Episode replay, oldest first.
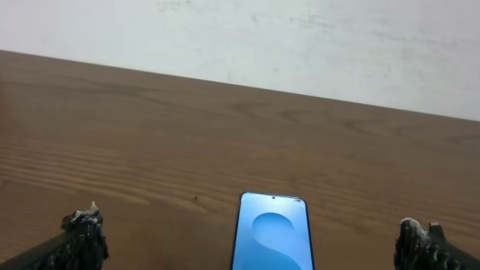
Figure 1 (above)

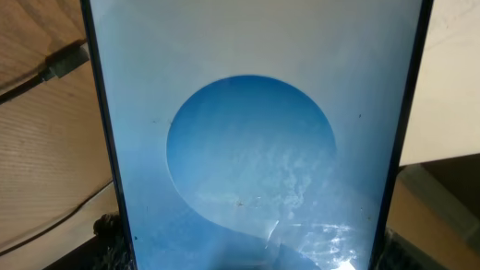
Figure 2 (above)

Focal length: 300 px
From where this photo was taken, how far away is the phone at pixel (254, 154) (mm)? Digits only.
71

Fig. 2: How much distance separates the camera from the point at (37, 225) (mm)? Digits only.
355

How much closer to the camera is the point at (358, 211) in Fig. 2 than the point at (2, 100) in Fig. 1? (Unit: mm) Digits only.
390

